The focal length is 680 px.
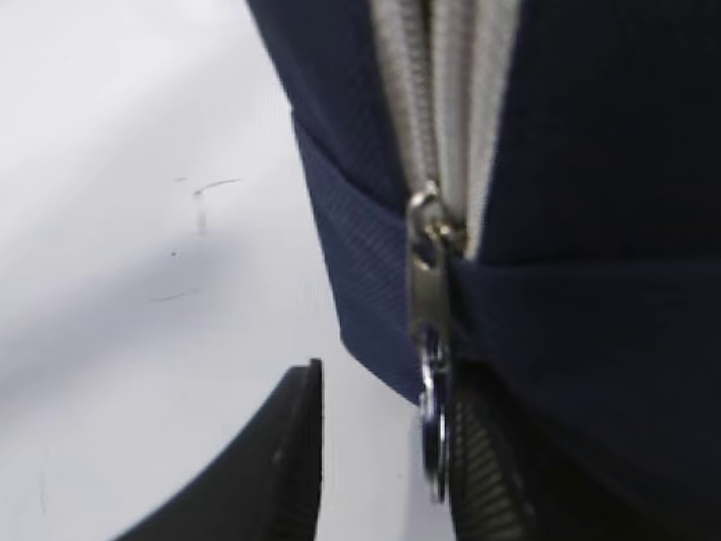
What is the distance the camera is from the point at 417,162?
0.087 metres

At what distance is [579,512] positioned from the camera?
73 mm

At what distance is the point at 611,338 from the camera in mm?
92

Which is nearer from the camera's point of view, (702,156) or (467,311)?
(702,156)

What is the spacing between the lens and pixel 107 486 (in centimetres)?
19.2

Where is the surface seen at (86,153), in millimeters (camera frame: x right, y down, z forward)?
(-130, -55, 329)

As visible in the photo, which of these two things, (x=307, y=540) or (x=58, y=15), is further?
(x=58, y=15)

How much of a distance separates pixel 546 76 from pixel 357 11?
0.025 metres

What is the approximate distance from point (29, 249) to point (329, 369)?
152 mm

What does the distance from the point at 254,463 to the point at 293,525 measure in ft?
0.035

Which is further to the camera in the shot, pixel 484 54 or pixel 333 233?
pixel 333 233

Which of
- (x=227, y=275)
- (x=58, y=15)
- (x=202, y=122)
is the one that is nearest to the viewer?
(x=227, y=275)

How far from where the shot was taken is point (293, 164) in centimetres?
28.7

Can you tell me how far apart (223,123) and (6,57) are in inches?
8.05

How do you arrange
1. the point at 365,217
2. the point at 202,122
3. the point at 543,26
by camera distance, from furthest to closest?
the point at 202,122
the point at 365,217
the point at 543,26

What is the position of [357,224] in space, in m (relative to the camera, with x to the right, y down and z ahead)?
(-0.001, -0.008, 0.114)

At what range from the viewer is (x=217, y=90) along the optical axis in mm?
350

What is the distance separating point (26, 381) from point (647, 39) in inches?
8.81

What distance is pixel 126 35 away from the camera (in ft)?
1.396

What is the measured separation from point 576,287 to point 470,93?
0.030 meters

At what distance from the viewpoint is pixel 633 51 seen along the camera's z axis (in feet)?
0.198

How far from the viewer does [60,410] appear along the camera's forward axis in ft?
0.710

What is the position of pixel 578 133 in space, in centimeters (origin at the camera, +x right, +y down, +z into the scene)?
(2.2, -1.4, 6.8)
